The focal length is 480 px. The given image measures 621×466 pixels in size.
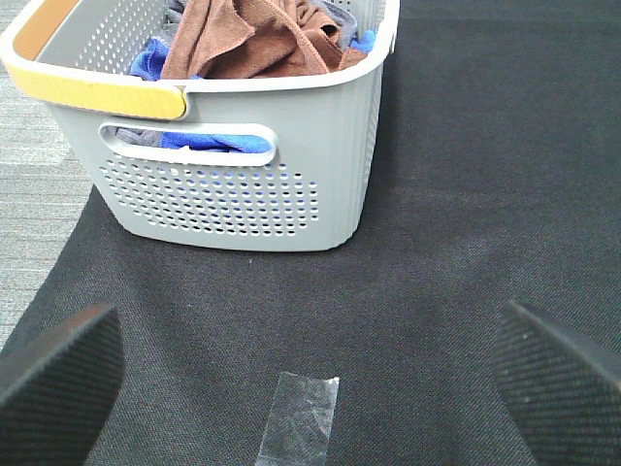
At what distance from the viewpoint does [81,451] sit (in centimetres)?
10.1

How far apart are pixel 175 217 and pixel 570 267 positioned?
13.17 inches

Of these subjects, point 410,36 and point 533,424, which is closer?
point 533,424

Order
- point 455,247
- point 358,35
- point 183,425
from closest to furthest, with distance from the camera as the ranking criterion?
point 183,425, point 455,247, point 358,35

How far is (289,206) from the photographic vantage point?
36.9cm

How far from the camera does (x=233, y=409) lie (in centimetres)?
34.7

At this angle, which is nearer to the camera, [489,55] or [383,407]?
[383,407]

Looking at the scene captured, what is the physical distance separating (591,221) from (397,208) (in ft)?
0.566

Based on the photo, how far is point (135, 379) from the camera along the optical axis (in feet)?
1.196

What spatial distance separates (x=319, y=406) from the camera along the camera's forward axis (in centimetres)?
34.5

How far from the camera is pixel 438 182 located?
478 mm

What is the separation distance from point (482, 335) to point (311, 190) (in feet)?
0.571

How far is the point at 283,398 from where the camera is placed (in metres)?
0.350

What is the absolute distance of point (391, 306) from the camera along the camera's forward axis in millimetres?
393

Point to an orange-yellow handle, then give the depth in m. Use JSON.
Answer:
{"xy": [92, 92], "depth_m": 0.296}

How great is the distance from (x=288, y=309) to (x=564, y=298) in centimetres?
22.3

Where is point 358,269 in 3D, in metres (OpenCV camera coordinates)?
(0.043, 0.050, 0.417)

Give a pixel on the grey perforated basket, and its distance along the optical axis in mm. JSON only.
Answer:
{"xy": [244, 194], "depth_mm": 362}

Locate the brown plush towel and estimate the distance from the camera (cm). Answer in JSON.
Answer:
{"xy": [254, 37], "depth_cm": 45.4}

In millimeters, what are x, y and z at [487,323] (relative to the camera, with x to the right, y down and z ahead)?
(141, 88, 380)
